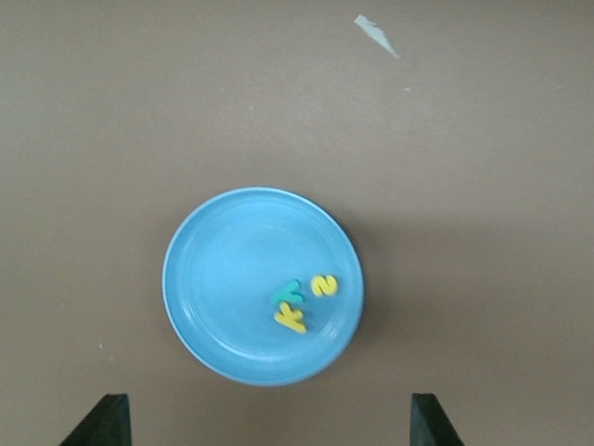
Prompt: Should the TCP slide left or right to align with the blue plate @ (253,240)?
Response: I'm going with left.

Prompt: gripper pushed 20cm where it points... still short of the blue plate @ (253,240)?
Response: Yes.

